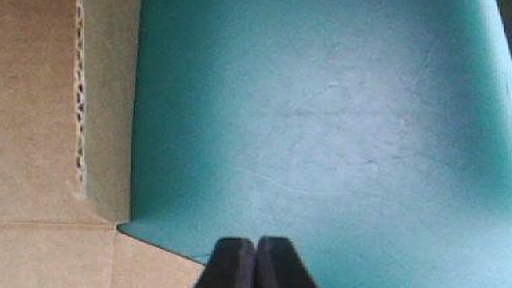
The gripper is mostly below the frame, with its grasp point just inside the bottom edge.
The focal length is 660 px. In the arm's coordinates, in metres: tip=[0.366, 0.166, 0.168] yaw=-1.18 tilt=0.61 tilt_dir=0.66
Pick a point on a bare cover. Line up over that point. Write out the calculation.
Bare cover: pixel (314, 90)
Where the gripper would land: (295, 277)
Offset right in the image: about 0.005 m
Offset up in the image: about 0.057 m
Image right, in the arm's axes = (cos(yaw), sin(yaw)) = (cos(-1.18), sin(-1.18)) = (0.381, -0.925)
Image up, in the arm's axes = (-sin(yaw), cos(yaw)) = (0.925, 0.381)
Move = offset right * image right + offset up * image up = 0.005 * (0.381, -0.925) + 0.057 * (0.925, 0.381) = (0.055, 0.017) m
Goal = tip + move = (0.366, 0.166) + (0.055, 0.017) = (0.421, 0.183) m
Length of the move = sqrt(0.055^2 + 0.017^2) = 0.058 m
Already lined up (within 0.02 m)? 0.058 >= 0.02, so no
